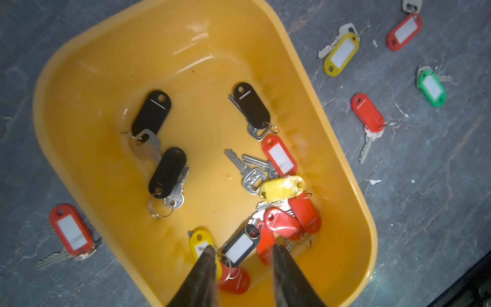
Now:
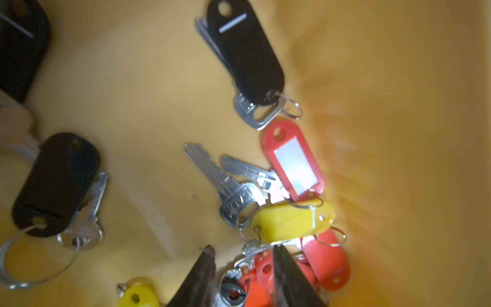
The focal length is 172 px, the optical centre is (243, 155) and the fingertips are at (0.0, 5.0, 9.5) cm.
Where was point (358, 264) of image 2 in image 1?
[325, 215]
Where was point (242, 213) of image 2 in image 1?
[254, 185]
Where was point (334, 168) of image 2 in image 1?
[301, 157]
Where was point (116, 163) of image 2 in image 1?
[193, 160]
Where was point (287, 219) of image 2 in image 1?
[279, 187]
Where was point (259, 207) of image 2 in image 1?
[263, 181]
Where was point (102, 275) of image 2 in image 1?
[181, 225]
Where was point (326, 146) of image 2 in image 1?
[294, 146]
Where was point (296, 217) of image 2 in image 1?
[284, 185]
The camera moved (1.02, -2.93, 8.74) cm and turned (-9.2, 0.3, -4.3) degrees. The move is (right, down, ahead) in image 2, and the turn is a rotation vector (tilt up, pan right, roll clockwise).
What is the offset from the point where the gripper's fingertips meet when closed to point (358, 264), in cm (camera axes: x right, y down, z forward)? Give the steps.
Same point in image 1: (325, 215)
Lens distortion: small
Corrected for the turn = (325, 215) rotated by (9.2, -0.3, 4.3) degrees = (317, 191)
Parallax in y = 191 - 264 = -73 px
Pixels from centre = 191 - 155 = 36 px
Depth = (focal length * move down - pixels from centre * move ahead) / parallax = (172 * (-2.93) - 36 * 8.74) / (-73) = (-503.96 - 314.64) / (-73) = -818.6 / (-73) = 11.2 cm
Right of the camera ≈ 7.5 cm
Down from the camera ≈ 6.7 cm
Offset = (right, down, depth) - fingertips = (7.5, 6.7, 11.2) - (0.0, 5.0, 9.5) = (7.5, 1.7, 1.7) cm
Between the fingers? no
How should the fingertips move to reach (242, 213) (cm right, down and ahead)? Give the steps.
Same point in image 1: (254, 185)
Lens distortion: small
Corrected for the turn = (254, 185) rotated by (9.2, -0.3, 4.3) degrees = (252, 158)
Parallax in y = 158 - 213 = -55 px
Pixels from centre = 158 - 155 = 3 px
Depth = (focal length * move down - pixels from centre * move ahead) / parallax = (172 * (-2.93) - 3 * 8.74) / (-55) = (-503.96 - 26.22) / (-55) = -530.18 / (-55) = 9.6 cm
Right of the camera ≈ 0.0 cm
Down from the camera ≈ 3.1 cm
Offset = (right, down, depth) - fingertips = (0.0, 3.1, 9.6) - (0.0, 5.0, 9.5) = (0.0, -1.9, 0.1) cm
Between the fingers? maybe
